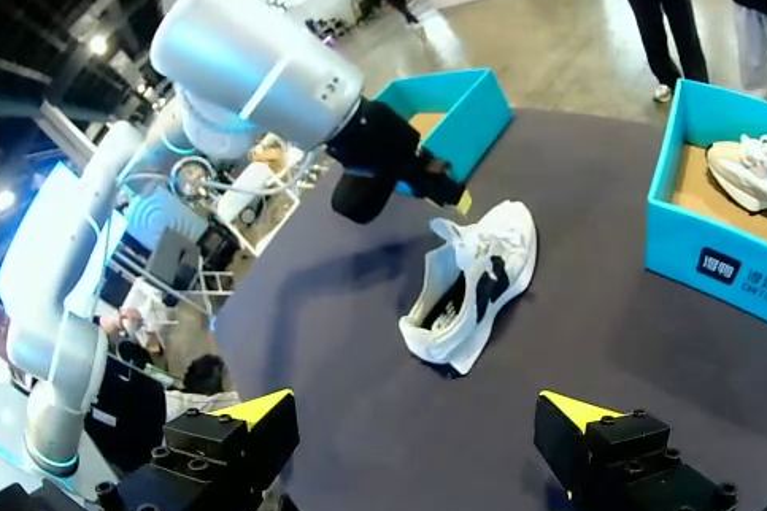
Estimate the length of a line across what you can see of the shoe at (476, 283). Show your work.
Physical span ≈ 13.9 cm
Endpoints: (426, 267), (515, 296)
Span in pixels = √((515 − 426)² + (296 − 267)²) = 94 px
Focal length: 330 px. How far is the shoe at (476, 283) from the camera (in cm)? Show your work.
Distance = focal length × physical span / span in pixels = 330 × 13.9 / 94 = 48.8 cm
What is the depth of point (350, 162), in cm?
31.0
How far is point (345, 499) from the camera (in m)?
0.444
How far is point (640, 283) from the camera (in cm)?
39.2
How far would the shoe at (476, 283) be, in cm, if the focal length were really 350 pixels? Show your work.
Distance = focal length × physical span / span in pixels = 350 × 13.9 / 94 = 51.8 cm
